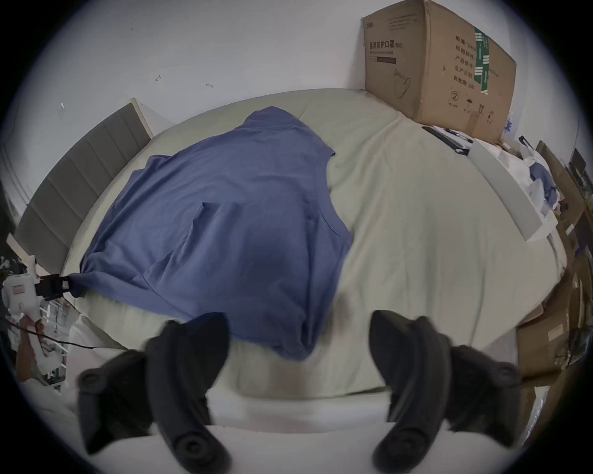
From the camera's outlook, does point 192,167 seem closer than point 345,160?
No

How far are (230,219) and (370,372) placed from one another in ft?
0.767

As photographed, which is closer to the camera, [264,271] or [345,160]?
[264,271]

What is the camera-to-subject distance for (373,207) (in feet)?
0.719

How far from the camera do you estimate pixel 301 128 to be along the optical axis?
1.212ft

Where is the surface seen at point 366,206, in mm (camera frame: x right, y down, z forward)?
(94, -42, 222)

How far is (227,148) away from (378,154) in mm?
335

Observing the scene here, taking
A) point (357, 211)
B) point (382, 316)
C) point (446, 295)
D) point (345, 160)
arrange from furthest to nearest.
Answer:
point (345, 160) → point (357, 211) → point (446, 295) → point (382, 316)

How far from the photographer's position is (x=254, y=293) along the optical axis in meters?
0.165

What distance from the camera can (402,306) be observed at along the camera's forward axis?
0.146 m

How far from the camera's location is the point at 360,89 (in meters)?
0.742

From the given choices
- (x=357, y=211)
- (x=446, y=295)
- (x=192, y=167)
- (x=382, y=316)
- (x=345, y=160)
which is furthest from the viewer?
(x=192, y=167)

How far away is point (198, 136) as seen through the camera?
50.9cm

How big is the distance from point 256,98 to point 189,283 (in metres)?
1.025

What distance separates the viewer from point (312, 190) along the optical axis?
24.7cm

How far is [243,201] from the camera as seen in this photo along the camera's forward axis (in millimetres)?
246

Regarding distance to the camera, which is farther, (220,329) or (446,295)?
(446,295)

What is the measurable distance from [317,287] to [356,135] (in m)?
0.353

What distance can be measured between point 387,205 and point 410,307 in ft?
0.453

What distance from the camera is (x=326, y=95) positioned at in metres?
0.632

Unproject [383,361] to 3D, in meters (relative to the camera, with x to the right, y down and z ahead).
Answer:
(0.046, 0.066, 0.071)

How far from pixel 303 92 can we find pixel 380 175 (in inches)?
31.91

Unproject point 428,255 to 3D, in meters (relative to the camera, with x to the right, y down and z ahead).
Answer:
(0.158, 0.022, 0.171)
